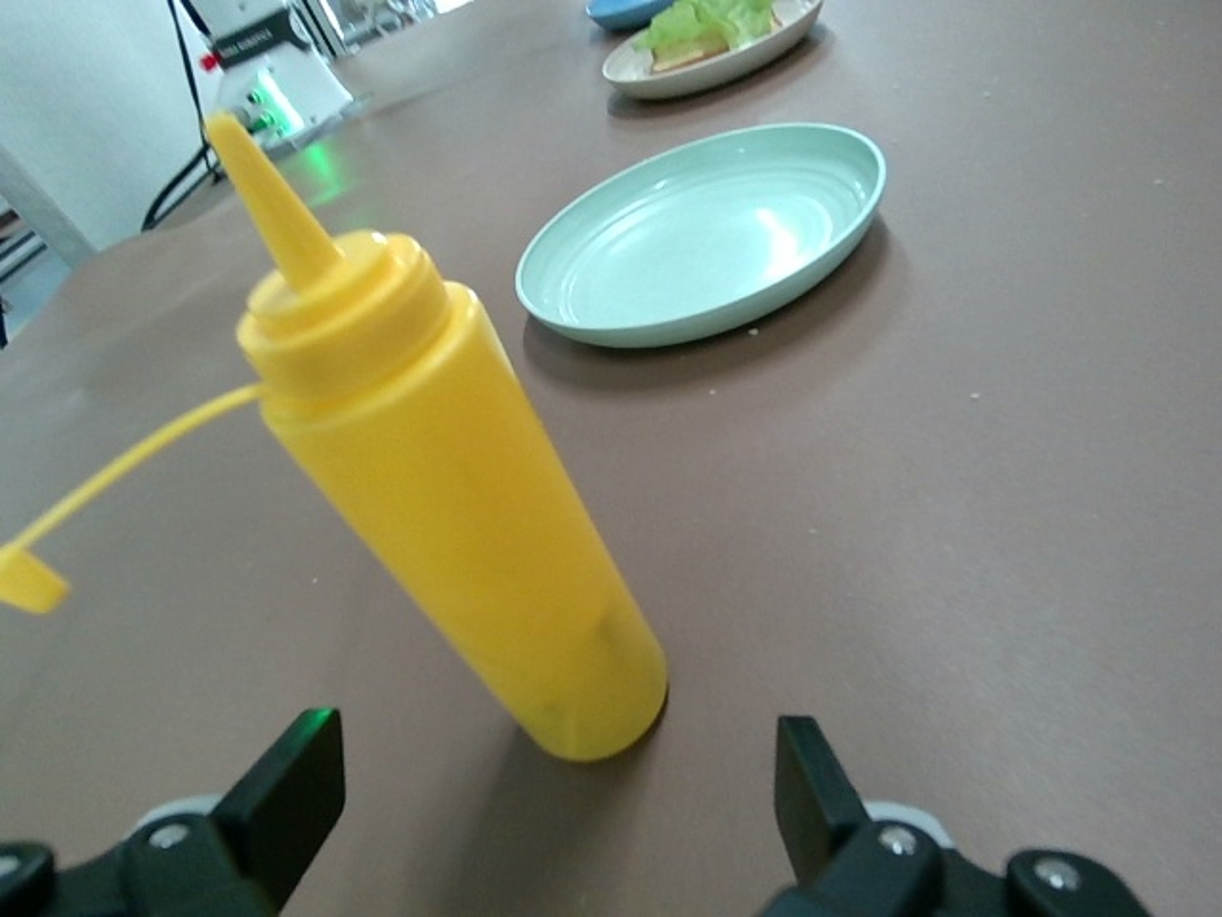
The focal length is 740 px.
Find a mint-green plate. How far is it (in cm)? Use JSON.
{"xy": [707, 237], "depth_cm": 40.6}
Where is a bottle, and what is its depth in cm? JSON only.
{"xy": [396, 402], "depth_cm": 12.7}
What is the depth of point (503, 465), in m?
0.146
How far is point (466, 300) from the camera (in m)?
0.139
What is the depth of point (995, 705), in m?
0.185
